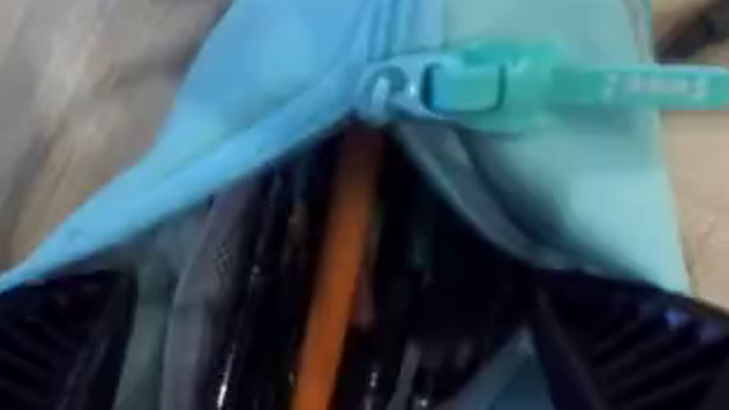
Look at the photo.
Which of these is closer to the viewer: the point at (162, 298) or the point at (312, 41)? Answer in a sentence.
That's the point at (312, 41).

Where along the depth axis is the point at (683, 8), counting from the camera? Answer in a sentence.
That's 232 millimeters.

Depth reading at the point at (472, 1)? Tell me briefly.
169 millimeters, roughly.

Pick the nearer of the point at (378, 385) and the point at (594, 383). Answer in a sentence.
The point at (594, 383) is in front.

